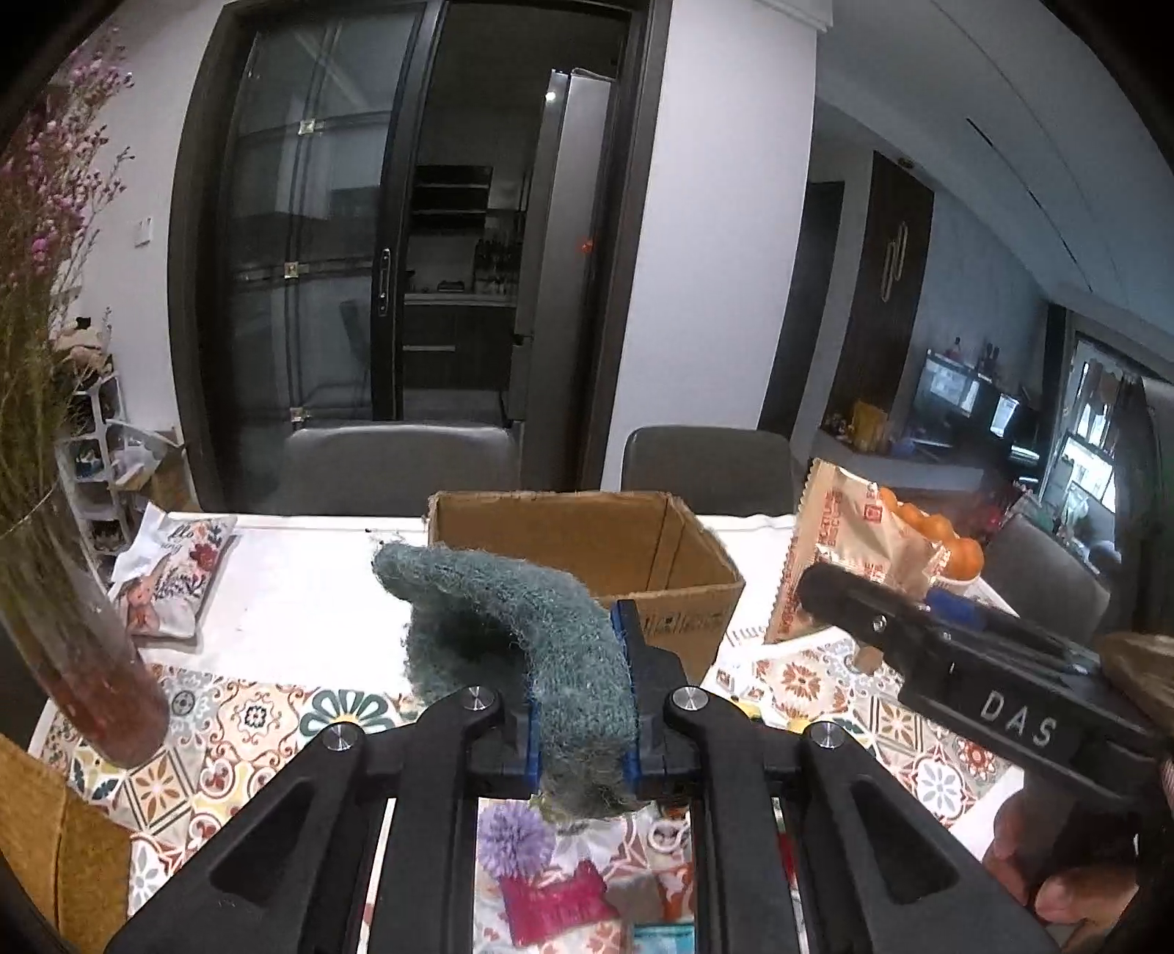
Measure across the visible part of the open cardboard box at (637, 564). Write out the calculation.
Physical size ≈ 22.0 cm
Opposite edges: (501, 492), (733, 615)
Apparent size = sqrt((733 - 501)^2 + (615 - 492)^2) = 263 px
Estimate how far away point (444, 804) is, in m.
0.05
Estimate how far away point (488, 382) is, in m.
3.24
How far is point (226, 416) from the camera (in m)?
1.27
